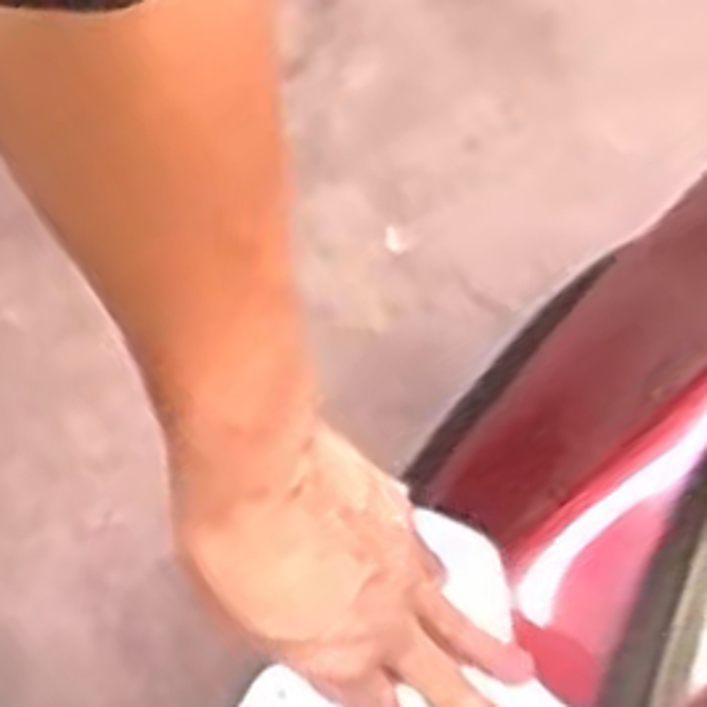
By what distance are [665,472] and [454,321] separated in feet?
2.62

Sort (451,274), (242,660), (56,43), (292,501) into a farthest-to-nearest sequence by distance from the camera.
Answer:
(451,274) → (242,660) → (292,501) → (56,43)

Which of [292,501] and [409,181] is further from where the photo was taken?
[409,181]

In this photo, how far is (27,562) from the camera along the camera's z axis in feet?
4.33

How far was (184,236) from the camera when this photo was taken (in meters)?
0.46

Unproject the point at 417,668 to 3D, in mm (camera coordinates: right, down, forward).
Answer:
(24, 122, 649)

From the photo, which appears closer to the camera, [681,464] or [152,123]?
[152,123]

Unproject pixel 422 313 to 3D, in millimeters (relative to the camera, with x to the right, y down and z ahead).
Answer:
(59, -35, 1481)

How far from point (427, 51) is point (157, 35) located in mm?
1207

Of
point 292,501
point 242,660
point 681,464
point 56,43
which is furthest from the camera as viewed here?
point 242,660

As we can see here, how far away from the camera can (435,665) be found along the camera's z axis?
654 mm

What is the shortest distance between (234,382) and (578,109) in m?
1.11

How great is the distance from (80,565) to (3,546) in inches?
2.53

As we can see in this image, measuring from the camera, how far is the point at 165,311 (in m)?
0.48

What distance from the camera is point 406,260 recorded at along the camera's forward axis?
4.868 ft

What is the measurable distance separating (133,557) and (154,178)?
0.92 metres

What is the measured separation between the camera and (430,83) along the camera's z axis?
5.106ft

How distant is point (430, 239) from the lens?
149.2cm

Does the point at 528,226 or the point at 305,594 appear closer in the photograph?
the point at 305,594

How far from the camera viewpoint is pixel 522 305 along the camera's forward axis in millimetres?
1471

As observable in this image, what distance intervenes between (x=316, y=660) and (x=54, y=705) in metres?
0.70

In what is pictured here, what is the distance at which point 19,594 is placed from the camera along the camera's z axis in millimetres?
1305

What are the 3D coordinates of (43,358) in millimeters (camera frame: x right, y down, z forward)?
(-264, 4, 1409)
